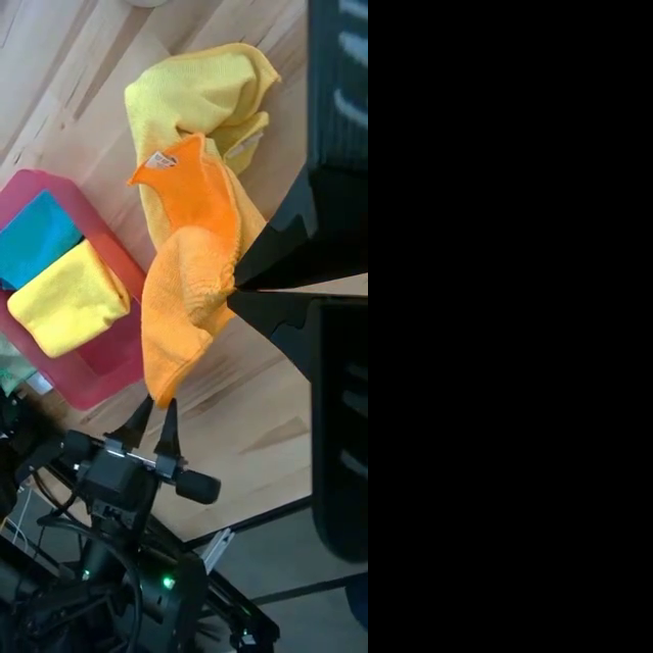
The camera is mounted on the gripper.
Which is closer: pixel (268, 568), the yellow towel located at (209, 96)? The yellow towel located at (209, 96).
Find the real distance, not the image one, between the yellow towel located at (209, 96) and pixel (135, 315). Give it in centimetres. 25.6 cm.
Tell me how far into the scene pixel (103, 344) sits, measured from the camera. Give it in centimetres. 46.8 cm.
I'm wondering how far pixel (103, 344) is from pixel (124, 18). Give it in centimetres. 36.0 cm.
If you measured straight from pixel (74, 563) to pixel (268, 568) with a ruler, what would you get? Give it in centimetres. 201.8 cm.
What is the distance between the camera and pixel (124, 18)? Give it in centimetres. 30.7 cm.
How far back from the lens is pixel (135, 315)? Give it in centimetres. 43.6 cm.
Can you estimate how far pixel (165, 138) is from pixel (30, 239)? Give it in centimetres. 20.5 cm.
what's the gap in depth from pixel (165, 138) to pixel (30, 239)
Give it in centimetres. 10.2 cm.
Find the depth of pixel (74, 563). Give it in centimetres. 30.8 cm.
